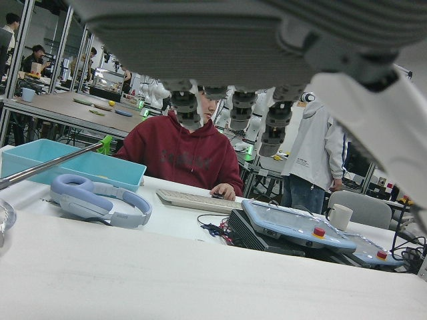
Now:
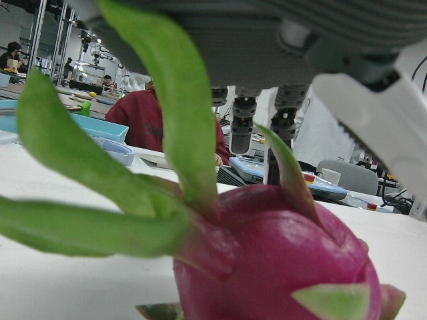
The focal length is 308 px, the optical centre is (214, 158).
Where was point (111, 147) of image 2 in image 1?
[129, 198]
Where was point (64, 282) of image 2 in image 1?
out of view
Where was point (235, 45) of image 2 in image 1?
on the gripper
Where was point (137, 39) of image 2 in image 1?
out of view
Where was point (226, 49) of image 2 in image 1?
on the gripper
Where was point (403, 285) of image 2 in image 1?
out of view
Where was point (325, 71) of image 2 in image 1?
on the gripper
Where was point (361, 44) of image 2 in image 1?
on the gripper
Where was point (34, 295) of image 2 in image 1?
out of view
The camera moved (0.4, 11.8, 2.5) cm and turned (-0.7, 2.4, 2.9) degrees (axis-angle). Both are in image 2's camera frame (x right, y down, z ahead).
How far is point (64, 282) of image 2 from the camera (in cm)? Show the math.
Match in image 1: out of view, so can't triangulate
Depth ~ 20.5 cm
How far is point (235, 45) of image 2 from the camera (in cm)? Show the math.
Match in image 1: it moves with the camera, so can't triangulate
Depth ~ 9.2 cm
